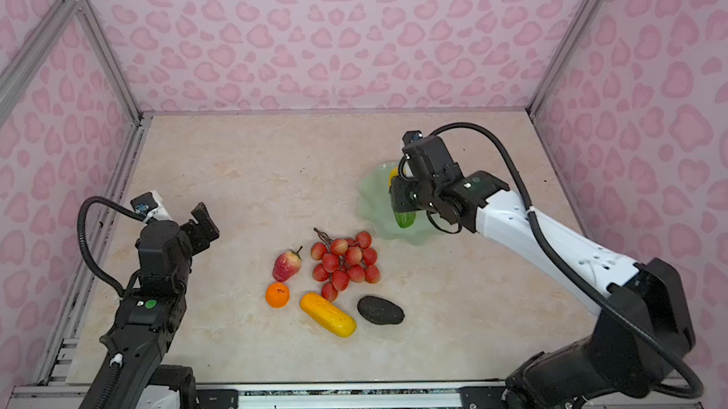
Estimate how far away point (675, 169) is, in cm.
80.3
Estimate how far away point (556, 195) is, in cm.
106.4
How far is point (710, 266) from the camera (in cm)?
73.7
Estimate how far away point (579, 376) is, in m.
0.54
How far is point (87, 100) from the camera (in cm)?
104.8
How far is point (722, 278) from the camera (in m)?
0.72
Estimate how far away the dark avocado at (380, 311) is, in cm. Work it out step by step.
Real span ≈ 9.3 cm
Opposite edges: (358, 302), (402, 320)
Apparent span = √((402 − 358)² + (320 − 302)²) = 48 px
Focal length ≈ 420 px
Distance from the camera = focal length × real span ÷ apparent span = 420 × 9.3 ÷ 48 = 81.4 cm
